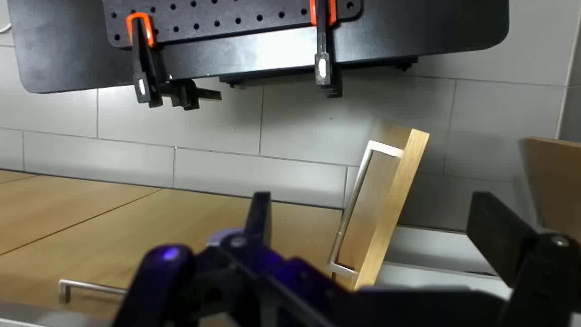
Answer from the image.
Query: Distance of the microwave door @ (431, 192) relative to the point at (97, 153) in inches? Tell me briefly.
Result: I can't spot any microwave door.
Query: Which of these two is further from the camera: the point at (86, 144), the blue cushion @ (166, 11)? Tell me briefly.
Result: I don't see a blue cushion.
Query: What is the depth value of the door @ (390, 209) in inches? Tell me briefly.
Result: In camera coordinates, the door @ (390, 209) has a depth of 16.0 inches.
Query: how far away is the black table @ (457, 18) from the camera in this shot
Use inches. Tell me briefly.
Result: Measured from the camera, the black table @ (457, 18) is 15.5 inches away.
